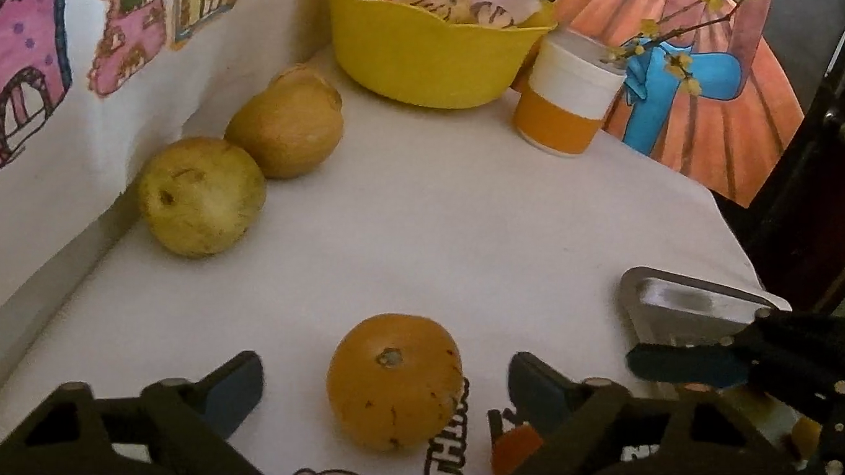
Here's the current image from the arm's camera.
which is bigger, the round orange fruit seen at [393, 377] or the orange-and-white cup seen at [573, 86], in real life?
orange-and-white cup
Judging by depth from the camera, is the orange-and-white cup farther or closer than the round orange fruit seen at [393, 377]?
farther
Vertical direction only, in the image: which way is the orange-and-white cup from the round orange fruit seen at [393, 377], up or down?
up
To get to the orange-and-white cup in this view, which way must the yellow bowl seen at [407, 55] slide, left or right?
right
